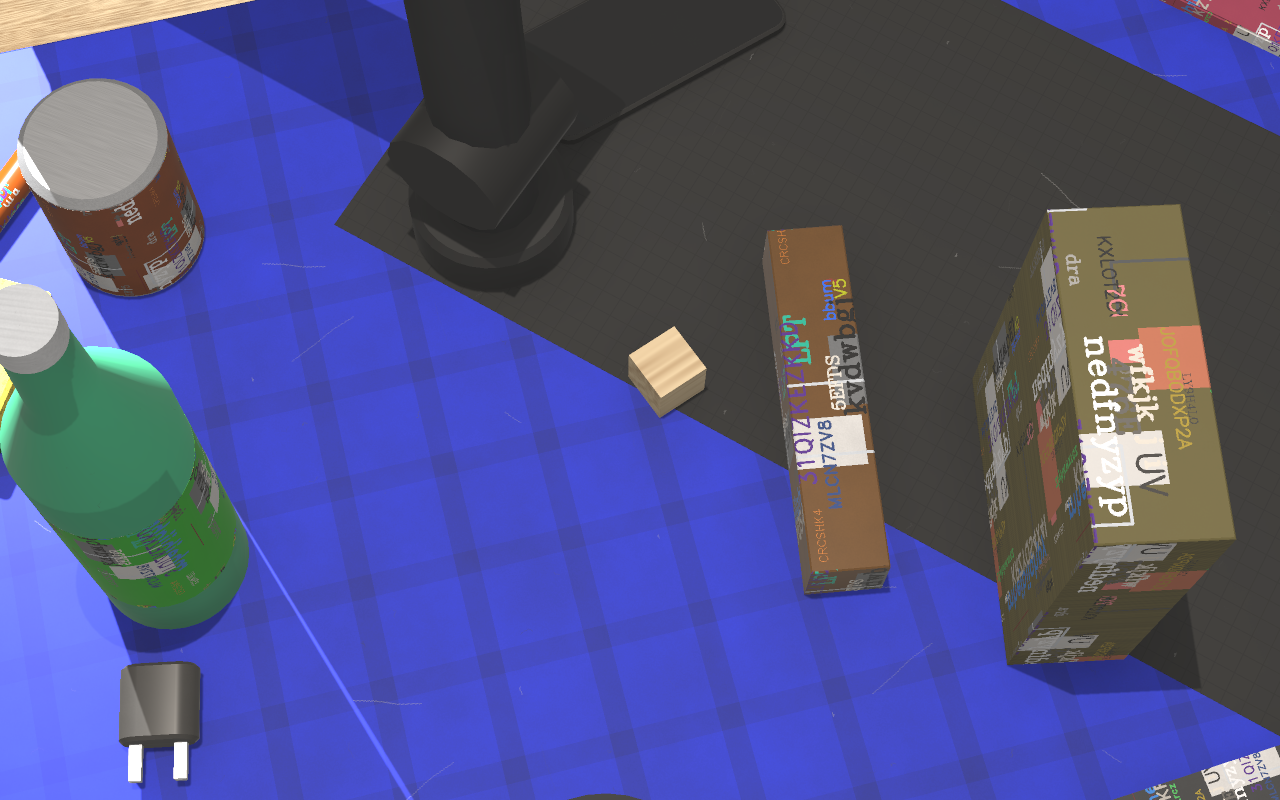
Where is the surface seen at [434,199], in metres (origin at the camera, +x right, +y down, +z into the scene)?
(-0.104, -0.102, 1.045)

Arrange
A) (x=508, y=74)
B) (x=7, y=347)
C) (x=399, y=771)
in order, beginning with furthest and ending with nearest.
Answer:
(x=399, y=771) → (x=508, y=74) → (x=7, y=347)

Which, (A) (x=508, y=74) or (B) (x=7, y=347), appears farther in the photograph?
(A) (x=508, y=74)

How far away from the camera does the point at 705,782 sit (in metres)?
1.015

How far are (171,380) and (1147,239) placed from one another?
0.509 m

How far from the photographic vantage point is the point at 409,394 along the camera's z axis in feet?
3.569

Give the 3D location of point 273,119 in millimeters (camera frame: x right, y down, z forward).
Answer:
(-204, -156, 1147)

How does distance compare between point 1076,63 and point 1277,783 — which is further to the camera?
point 1076,63

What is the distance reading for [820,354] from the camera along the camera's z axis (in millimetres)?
1058

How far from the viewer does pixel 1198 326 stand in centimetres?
88.9

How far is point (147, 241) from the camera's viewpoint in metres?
1.053

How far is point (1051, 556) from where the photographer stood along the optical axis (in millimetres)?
930

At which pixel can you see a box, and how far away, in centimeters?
(824, 411), 104.6 centimeters

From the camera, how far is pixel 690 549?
1.059m

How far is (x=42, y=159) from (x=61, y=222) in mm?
34

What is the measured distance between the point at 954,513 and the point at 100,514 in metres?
0.438

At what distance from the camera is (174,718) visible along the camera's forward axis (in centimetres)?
100.1

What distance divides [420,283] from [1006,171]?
1.080 ft

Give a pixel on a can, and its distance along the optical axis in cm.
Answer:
(112, 186), 100.7 cm
